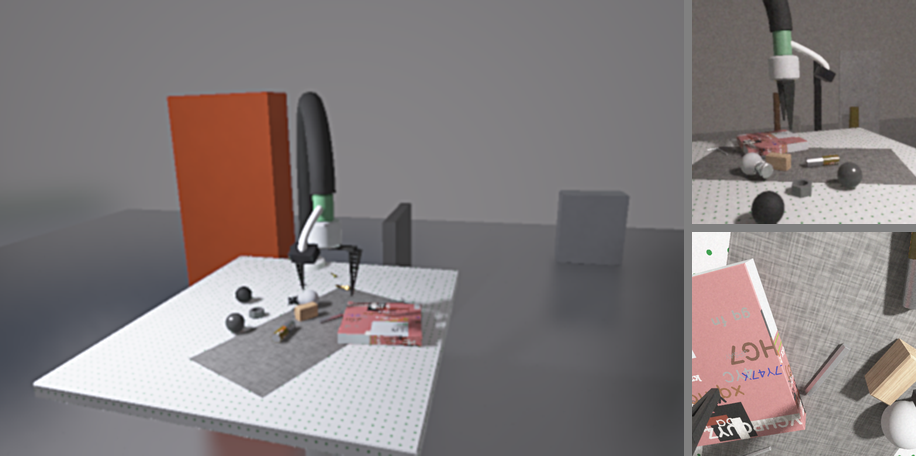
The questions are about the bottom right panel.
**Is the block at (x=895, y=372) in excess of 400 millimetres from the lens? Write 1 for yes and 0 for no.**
0

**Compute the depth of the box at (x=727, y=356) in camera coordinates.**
Measured from the camera, the box at (x=727, y=356) is 186 millimetres away.

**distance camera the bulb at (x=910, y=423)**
From the viewpoint of this photo, the bulb at (x=910, y=423) is 193 millimetres away.

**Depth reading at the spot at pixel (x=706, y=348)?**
Seen from the camera, the spot at pixel (x=706, y=348) lies at a depth of 184 millimetres.

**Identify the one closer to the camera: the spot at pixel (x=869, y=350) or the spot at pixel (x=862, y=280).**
Of the spot at pixel (x=869, y=350) and the spot at pixel (x=862, y=280), the lower depth value goes to the spot at pixel (x=862, y=280).

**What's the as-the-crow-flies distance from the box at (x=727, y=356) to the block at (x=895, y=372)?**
A string stretched from the box at (x=727, y=356) to the block at (x=895, y=372) would measure 132 millimetres.

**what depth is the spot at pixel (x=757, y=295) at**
Seen from the camera, the spot at pixel (x=757, y=295) lies at a depth of 165 millimetres.

